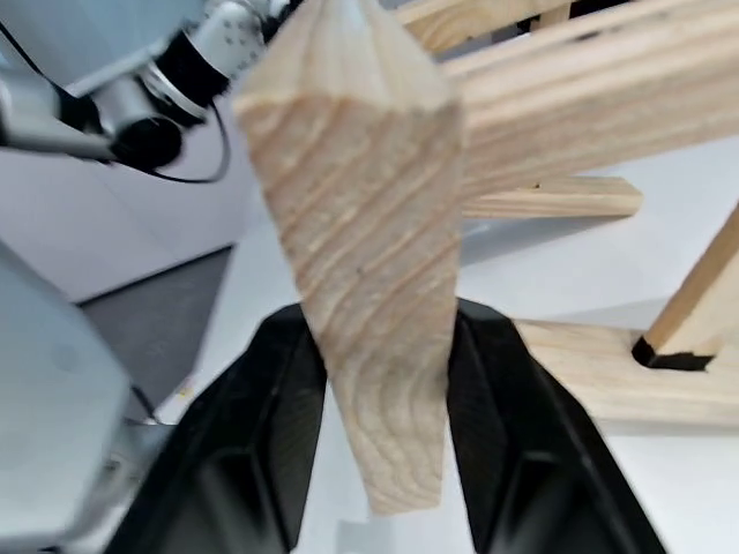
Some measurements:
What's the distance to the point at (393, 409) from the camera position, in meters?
0.087 meters
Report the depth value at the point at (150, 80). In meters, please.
0.327 meters
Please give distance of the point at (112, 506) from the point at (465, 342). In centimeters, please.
33.6 centimeters
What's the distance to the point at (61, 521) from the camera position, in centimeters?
22.9 centimeters
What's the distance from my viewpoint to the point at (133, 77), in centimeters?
33.1 centimeters
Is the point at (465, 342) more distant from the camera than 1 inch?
yes
